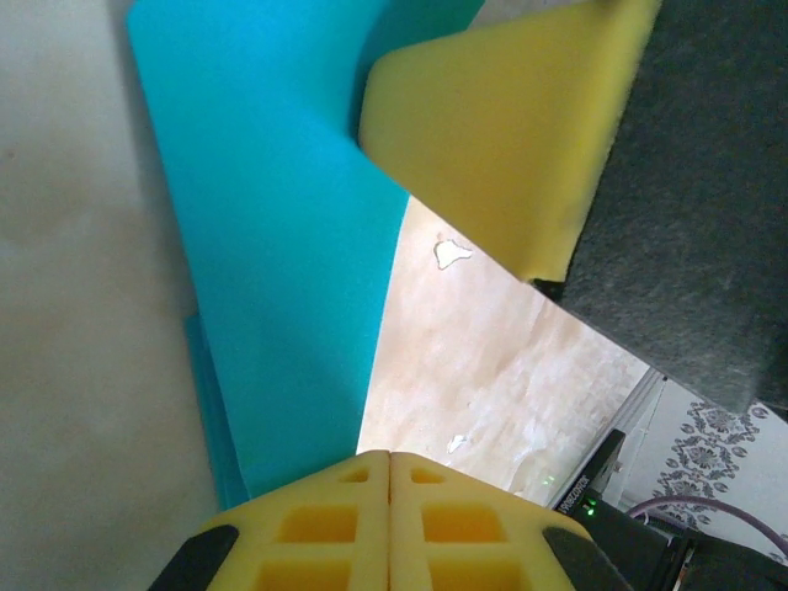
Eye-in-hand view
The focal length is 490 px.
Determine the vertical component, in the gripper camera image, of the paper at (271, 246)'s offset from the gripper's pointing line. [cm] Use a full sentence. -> In the end effector frame, the vertical misalignment between the approach axis and the paper at (271, 246) is 5 cm up.
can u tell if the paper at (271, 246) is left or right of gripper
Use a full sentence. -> To center on the paper at (271, 246), the arm must translate left.
